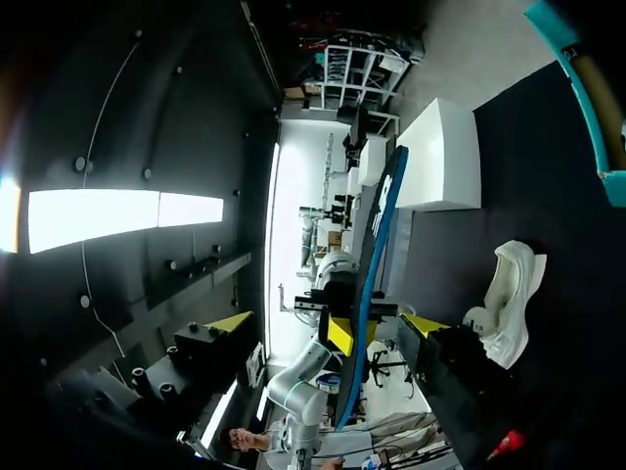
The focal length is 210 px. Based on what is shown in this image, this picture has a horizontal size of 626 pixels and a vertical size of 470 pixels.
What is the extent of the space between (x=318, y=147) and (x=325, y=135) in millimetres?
358

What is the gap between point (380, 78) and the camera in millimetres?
3139

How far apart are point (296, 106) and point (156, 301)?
5.111 meters

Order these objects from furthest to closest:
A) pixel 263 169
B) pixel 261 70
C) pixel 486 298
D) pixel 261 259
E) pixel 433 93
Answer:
pixel 261 259
pixel 263 169
pixel 261 70
pixel 433 93
pixel 486 298

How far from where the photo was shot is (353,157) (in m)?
3.677

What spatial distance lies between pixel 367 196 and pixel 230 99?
3.583 m

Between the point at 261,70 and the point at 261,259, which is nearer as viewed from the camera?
the point at 261,70

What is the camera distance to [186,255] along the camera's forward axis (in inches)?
108.97

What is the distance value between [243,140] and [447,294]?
5.163m

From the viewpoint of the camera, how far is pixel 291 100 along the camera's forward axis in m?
4.375

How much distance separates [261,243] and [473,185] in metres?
4.995

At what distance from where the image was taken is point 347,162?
4.203 m

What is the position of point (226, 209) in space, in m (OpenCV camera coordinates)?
(-2.259, -0.713, 4.154)

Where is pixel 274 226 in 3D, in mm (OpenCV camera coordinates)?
(-1325, -356, 4974)

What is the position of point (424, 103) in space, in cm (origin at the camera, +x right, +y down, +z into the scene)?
(130.1, -184.4, 207.5)

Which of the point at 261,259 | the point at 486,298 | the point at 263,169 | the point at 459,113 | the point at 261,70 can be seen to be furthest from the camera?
the point at 261,259

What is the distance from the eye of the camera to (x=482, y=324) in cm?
28.2

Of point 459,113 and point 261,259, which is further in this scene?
point 261,259

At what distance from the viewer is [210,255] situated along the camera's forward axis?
11.867 feet

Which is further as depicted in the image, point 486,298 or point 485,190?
point 485,190

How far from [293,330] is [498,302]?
5642 millimetres

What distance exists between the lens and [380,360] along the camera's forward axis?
9.736 feet

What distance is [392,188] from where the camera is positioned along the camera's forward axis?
121mm
